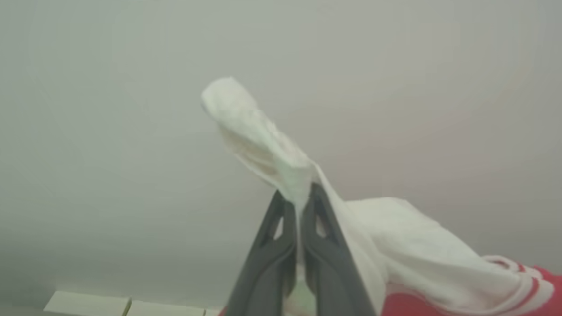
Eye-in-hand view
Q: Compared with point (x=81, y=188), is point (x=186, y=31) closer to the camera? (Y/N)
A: Y
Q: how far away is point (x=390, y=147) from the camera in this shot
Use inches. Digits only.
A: 10.9
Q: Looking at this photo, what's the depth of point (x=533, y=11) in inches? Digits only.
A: 8.2
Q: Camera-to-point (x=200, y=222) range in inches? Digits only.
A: 13.6
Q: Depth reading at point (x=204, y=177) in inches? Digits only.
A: 12.6
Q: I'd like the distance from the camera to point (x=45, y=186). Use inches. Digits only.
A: 13.4
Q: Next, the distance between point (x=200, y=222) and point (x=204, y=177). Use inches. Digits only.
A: 2.2
